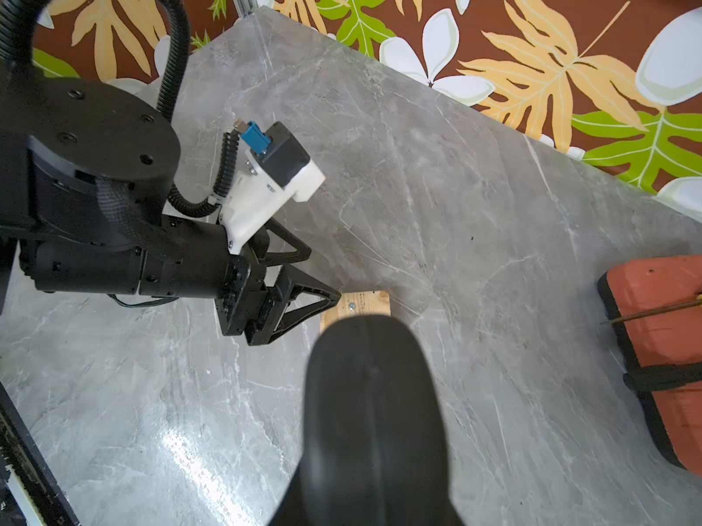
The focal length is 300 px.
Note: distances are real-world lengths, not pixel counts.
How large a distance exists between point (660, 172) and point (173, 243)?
1.951ft

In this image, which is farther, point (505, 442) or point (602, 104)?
point (602, 104)

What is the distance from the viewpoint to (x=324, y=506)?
0.200 ft

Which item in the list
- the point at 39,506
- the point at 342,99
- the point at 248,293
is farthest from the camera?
the point at 342,99

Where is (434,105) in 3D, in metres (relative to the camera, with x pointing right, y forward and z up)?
(0.144, 0.501, 0.251)

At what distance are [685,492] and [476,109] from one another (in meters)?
0.528

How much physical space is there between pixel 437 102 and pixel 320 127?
0.206 metres

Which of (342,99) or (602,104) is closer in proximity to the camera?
(602,104)

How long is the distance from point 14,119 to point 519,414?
0.418 meters

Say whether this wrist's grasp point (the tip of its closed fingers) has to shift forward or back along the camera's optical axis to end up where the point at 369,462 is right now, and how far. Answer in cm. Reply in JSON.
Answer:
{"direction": "back", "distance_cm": 3.8}

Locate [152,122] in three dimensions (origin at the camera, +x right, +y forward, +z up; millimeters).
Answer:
(-104, 160, 69)

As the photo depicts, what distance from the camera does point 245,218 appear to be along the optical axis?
225 mm

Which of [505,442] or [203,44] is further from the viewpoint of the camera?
[203,44]

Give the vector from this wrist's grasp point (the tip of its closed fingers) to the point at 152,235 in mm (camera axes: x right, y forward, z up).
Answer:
(-112, 69, 64)

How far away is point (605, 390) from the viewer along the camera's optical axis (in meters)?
0.311

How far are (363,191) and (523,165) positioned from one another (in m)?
0.245

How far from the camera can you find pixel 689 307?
0.279m

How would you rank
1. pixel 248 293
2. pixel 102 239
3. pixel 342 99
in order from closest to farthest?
pixel 102 239 < pixel 248 293 < pixel 342 99

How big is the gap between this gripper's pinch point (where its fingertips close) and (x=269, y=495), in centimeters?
28.0

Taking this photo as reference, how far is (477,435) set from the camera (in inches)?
12.02

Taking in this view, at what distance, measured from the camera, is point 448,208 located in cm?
41.7

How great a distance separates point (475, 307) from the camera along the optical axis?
0.358 m

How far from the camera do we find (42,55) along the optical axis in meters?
0.496

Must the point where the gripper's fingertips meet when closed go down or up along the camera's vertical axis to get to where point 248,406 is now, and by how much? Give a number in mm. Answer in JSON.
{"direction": "down", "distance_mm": 100}

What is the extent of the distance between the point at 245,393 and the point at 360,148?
365mm

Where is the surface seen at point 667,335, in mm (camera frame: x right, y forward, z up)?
(309, 276, -66)

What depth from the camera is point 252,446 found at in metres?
0.321
